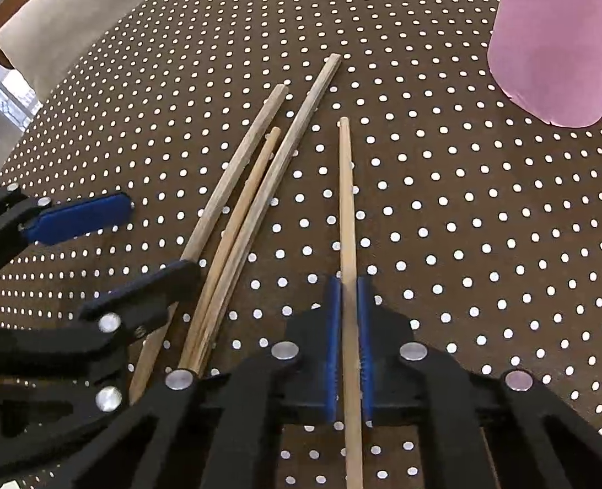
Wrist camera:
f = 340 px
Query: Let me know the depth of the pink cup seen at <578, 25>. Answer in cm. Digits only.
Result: 7.4
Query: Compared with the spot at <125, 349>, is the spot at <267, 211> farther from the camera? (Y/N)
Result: Y
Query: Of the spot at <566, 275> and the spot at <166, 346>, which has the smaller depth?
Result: spot at <566, 275>
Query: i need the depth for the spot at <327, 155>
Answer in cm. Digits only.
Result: 14.9
